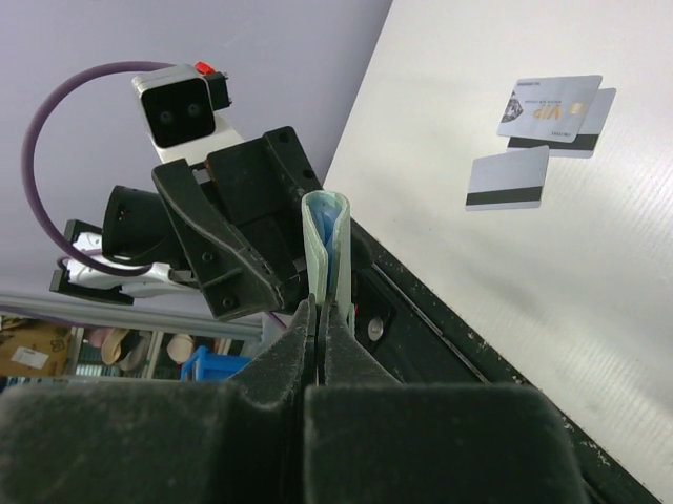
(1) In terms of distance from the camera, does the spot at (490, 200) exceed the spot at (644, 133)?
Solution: yes
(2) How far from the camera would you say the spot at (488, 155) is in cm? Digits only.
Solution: 40.0
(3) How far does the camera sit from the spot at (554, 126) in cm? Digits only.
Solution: 34.2
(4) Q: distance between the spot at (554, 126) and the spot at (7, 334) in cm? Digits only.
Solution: 242.1
